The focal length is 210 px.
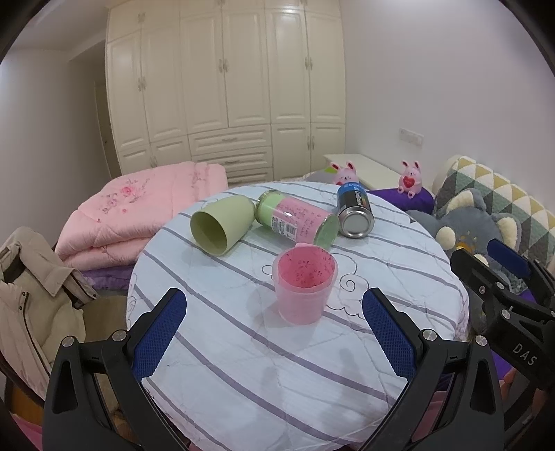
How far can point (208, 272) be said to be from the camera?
0.980ft

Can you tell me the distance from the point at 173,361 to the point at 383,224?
0.41 metres

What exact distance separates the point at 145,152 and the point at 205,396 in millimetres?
2184

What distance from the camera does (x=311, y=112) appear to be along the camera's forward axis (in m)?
1.86

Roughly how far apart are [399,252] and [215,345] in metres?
0.30

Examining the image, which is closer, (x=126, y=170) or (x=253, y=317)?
(x=253, y=317)

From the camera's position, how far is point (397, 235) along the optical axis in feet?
1.14

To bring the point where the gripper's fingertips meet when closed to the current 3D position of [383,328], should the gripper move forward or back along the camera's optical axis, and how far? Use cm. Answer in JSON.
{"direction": "back", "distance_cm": 4.9}

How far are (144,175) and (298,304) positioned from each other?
57.23 inches

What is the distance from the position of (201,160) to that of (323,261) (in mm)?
1976

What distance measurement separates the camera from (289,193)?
20.17 inches

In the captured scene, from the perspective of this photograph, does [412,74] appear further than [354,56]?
No

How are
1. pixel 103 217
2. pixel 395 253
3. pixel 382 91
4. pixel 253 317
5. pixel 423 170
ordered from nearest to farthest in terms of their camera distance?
pixel 253 317 < pixel 395 253 < pixel 103 217 < pixel 423 170 < pixel 382 91

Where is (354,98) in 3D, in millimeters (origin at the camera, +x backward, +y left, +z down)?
(-1663, -784, -1241)

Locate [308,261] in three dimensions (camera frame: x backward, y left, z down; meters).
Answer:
(-0.230, -0.040, 0.036)

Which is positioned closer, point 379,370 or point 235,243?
point 379,370

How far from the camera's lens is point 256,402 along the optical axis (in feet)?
0.47

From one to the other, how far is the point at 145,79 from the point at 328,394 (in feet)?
7.55

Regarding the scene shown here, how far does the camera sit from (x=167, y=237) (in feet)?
1.25

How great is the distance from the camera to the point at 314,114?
1869mm

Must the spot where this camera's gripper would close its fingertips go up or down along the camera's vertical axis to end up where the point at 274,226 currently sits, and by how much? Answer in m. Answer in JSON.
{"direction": "up", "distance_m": 0.038}

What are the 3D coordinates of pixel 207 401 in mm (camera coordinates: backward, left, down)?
(-142, 60, 159)

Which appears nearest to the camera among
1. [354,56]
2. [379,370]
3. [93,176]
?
[379,370]

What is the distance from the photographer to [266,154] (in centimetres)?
201.2

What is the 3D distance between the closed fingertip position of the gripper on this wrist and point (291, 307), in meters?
0.09

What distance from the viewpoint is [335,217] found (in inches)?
12.25

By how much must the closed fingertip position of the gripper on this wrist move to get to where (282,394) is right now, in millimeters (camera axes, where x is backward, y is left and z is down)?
(-21, -9, 115)
